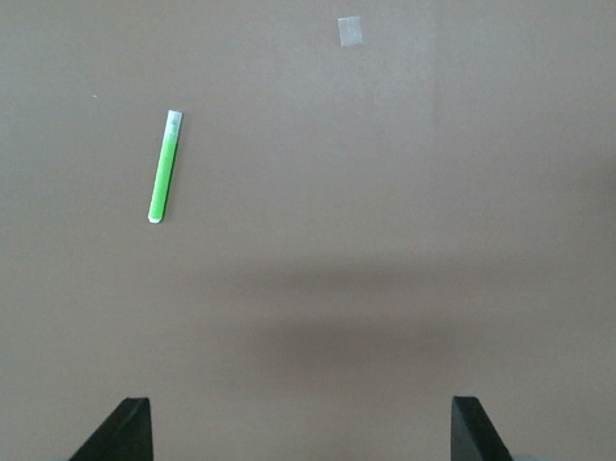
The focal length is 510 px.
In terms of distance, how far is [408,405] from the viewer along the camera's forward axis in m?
0.596

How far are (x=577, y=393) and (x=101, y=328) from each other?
0.567 metres

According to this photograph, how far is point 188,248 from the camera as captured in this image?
0.602m

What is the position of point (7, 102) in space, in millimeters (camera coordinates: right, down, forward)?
(-349, -149, 601)

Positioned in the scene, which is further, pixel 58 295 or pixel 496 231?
pixel 58 295

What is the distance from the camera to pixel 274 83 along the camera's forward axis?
557 mm

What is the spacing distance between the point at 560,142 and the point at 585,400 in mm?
296

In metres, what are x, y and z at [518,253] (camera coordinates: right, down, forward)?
(0.234, 0.025, 0.553)

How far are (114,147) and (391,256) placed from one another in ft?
1.118

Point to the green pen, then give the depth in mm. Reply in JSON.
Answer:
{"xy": [164, 166], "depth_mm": 586}

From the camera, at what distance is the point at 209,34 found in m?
0.557

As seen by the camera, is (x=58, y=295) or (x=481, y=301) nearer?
(x=481, y=301)

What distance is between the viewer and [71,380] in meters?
0.651

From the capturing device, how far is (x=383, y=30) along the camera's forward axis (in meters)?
0.532

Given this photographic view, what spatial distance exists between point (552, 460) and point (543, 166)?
0.344 meters

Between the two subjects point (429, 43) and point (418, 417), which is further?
point (418, 417)

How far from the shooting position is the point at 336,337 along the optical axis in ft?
1.950

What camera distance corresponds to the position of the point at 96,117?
590 mm
